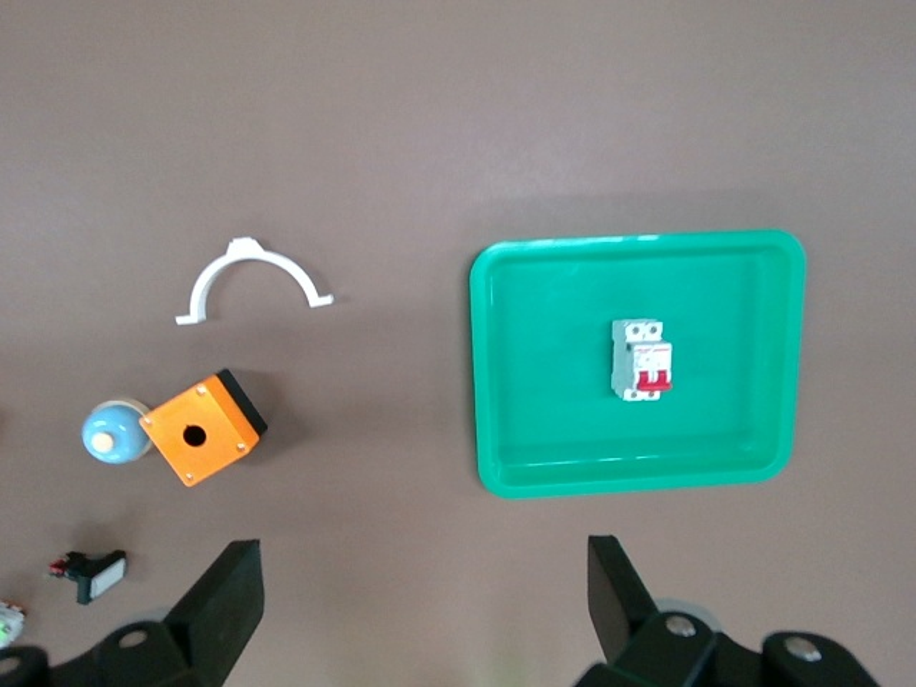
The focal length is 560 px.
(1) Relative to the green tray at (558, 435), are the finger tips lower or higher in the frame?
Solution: lower
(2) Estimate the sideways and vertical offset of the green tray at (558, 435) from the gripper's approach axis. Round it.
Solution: right by 12 cm and down by 8 cm
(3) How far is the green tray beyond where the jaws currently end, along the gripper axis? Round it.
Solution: 42 cm
